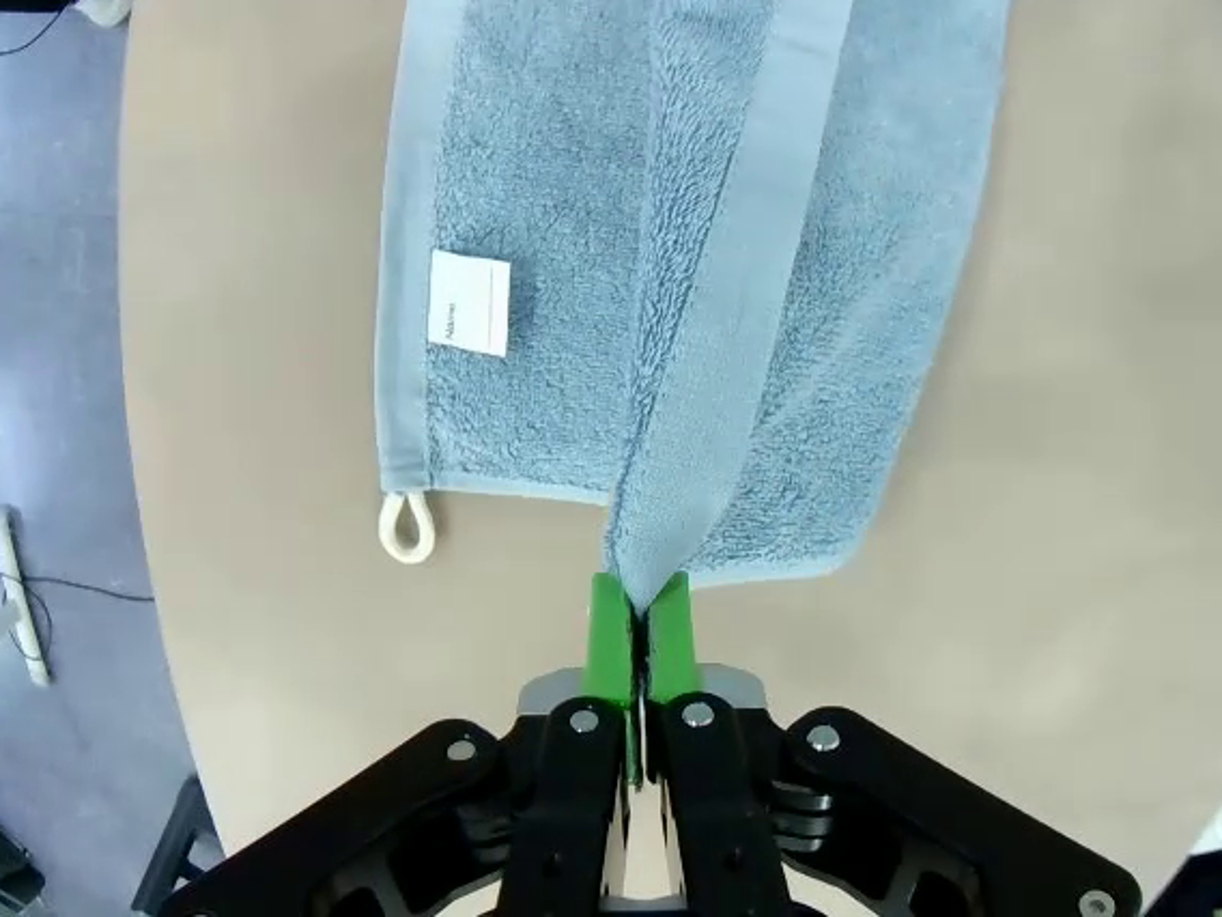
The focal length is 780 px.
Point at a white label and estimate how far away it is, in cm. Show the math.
Pixel: (467, 302)
Edges: (467, 351), (470, 256)
Span in pixels = √((470 - 467)² + (351 - 256)²) = 95 px
Physical span ≈ 3.2 cm
Distance from the camera = focal length · physical span / span in pixels = 780 · 3.2 / 95 = 26.3 cm
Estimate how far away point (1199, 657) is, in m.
0.30
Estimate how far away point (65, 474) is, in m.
1.32
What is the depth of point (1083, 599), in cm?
28.8
